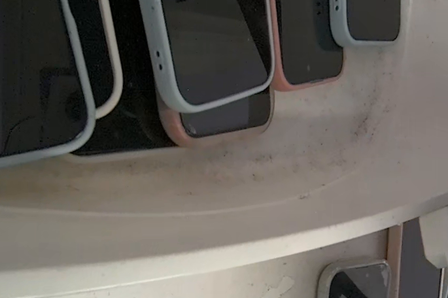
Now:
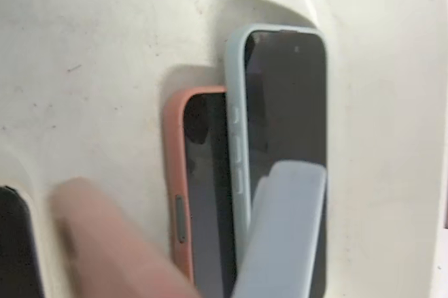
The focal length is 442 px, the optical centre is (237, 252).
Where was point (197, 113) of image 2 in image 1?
out of view
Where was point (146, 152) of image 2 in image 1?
out of view
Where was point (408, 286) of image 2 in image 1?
out of view
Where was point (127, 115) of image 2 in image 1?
out of view
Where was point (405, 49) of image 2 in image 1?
out of view
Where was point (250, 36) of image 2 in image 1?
out of view
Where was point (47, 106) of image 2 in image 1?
out of view
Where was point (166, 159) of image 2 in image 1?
out of view
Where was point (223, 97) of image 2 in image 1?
out of view
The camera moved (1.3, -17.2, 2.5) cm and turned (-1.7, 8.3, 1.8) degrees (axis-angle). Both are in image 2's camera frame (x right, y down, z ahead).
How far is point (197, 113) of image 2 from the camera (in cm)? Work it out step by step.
Match in image 1: out of view, so can't triangulate
Depth by eye ≈ 20.1 cm
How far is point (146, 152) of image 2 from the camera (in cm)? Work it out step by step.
Match in image 1: out of view, so can't triangulate
Depth by eye ≈ 19.2 cm
